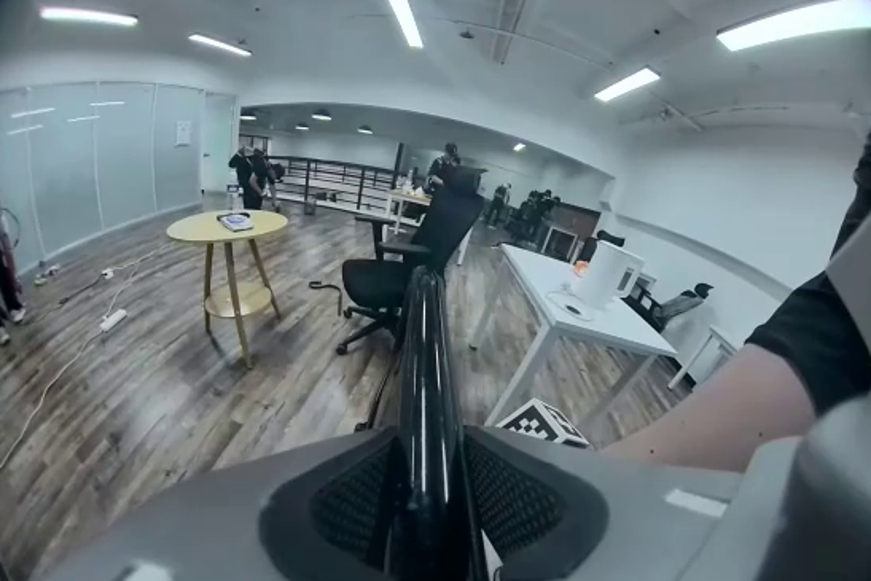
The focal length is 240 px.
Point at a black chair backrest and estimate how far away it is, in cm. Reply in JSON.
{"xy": [453, 214], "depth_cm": 127.7}
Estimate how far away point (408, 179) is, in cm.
335.0
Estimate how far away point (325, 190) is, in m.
4.659
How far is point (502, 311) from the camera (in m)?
2.353
